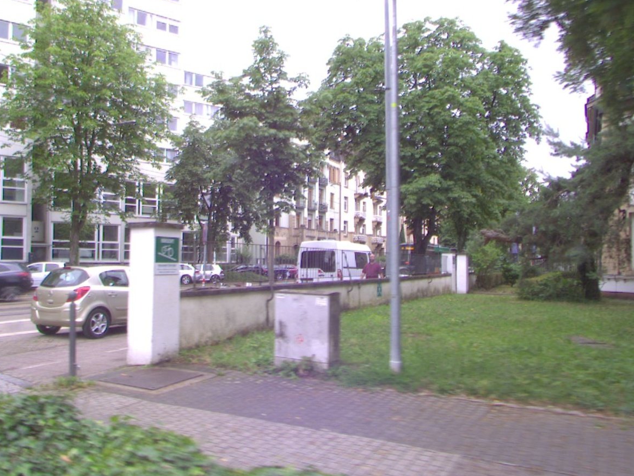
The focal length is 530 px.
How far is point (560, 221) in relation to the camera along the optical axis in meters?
17.9

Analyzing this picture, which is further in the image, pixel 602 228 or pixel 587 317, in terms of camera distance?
pixel 602 228

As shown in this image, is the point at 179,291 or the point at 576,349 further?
the point at 576,349

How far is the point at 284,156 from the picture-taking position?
17535mm

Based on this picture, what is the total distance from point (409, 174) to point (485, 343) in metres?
24.9

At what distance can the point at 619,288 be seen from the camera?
21.0 m

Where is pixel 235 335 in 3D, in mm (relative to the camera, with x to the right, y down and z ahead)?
(-1369, 1565, 8847)

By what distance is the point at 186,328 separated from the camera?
304 inches

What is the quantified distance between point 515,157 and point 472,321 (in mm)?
24439

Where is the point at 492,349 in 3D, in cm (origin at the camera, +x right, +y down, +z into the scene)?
(258, 159, 808)

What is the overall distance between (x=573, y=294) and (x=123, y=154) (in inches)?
927

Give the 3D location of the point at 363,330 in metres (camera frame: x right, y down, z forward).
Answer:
(0.85, 1.66, 10.07)

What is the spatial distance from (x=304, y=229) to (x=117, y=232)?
2573cm

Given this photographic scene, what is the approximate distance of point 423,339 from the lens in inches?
346

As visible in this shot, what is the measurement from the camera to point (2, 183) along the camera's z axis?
3338 centimetres

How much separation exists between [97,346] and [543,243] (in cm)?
1414

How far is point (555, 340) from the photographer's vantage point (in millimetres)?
9346

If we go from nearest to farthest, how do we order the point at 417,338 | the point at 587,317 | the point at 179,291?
the point at 179,291 < the point at 417,338 < the point at 587,317

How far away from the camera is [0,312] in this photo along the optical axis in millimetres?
14936

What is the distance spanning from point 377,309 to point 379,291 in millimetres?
1825

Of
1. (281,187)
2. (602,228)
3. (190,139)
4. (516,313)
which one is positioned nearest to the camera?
(516,313)

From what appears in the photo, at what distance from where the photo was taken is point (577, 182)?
17291 millimetres

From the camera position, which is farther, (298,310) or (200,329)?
(200,329)
